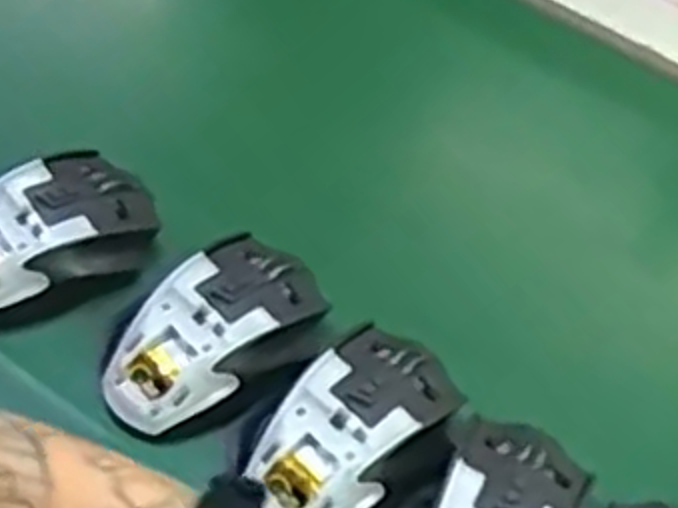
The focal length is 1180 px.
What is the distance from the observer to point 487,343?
86.7 centimetres

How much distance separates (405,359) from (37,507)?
0.226 m

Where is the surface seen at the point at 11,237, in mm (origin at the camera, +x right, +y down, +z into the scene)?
(-158, -8, 554)

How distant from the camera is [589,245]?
83.1cm

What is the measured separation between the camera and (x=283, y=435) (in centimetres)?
51.9

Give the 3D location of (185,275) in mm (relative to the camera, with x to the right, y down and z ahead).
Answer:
(-72, 10, 550)

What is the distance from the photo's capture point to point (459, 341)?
87.7cm

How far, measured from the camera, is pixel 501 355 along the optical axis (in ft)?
2.826

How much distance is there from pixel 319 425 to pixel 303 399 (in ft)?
0.043

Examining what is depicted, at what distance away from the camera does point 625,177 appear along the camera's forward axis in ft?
2.662

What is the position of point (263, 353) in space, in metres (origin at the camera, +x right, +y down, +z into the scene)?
(-0.035, 0.045, 0.542)

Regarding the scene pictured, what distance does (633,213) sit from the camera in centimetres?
81.1

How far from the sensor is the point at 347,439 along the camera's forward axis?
0.520 metres

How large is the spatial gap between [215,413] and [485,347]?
0.362 metres

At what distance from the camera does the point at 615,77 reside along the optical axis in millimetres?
796

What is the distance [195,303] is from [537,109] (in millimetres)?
370
